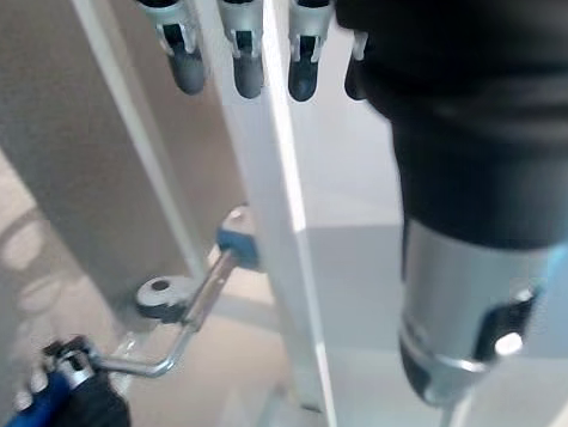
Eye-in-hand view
### Range to the point at column 74, row 378?
[A] 57 cm
[B] 100 cm
[C] 32 cm
[D] 177 cm
C

### Range to the point at column 457, row 323?
[A] 34 cm
[B] 4 cm
[C] 8 cm
[D] 17 cm
C

### Range to the point at column 395, row 328?
[A] 30 cm
[B] 15 cm
A

